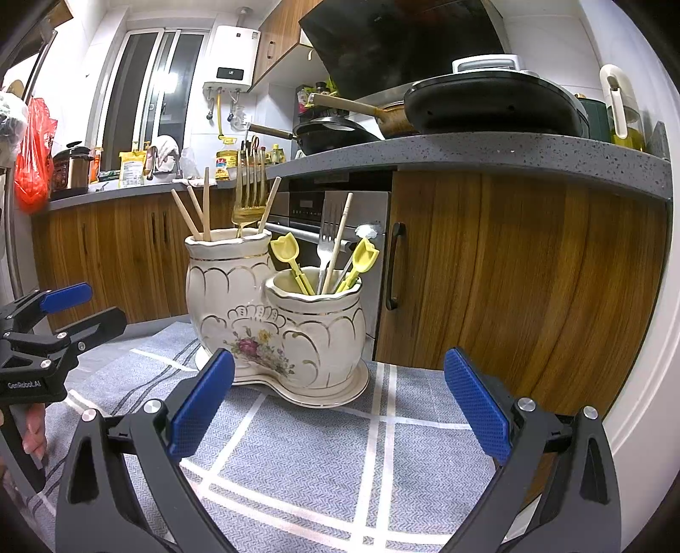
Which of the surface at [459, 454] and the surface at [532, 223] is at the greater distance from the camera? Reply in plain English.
Looking at the surface at [459, 454] and the surface at [532, 223], the one further back is the surface at [532, 223].
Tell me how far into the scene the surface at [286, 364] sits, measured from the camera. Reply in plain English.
From the lens, the surface at [286, 364] is about 20.0 centimetres away.
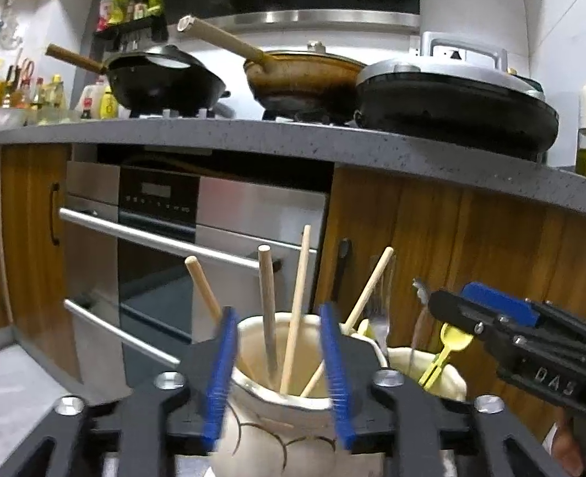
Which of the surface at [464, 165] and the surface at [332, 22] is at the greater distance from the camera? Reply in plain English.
Looking at the surface at [464, 165] and the surface at [332, 22], the one further back is the surface at [332, 22].
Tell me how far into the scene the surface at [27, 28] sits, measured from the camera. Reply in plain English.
From the lens, the surface at [27, 28] is about 101.1 centimetres away.
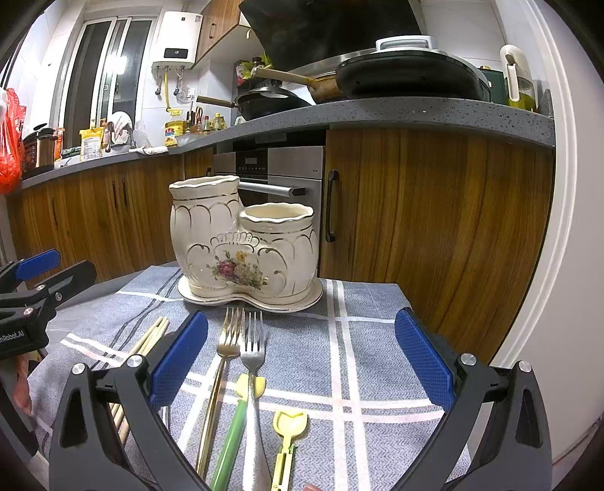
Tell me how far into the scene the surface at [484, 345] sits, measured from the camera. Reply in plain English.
From the lens, the surface at [484, 345] is about 28.2 centimetres away.
